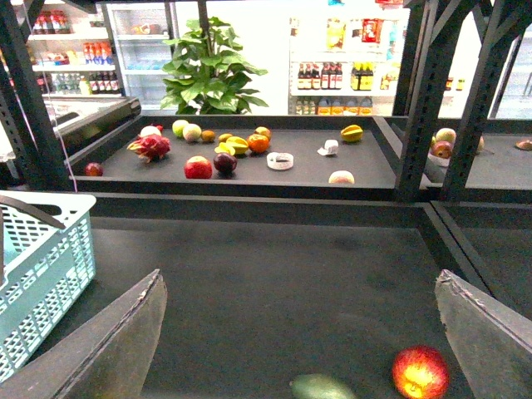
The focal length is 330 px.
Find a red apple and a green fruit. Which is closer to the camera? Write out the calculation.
Red apple: pixel (198, 168), depth ≈ 109.9 cm
Green fruit: pixel (311, 386), depth ≈ 48.6 cm
Comparison: 48.6 < 109.9
Closer: green fruit
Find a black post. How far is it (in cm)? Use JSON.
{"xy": [510, 18], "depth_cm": 65.2}
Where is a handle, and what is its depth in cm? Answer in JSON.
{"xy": [52, 222], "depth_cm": 54.0}
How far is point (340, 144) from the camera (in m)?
1.393
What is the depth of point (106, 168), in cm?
123.5
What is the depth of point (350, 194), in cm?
93.8
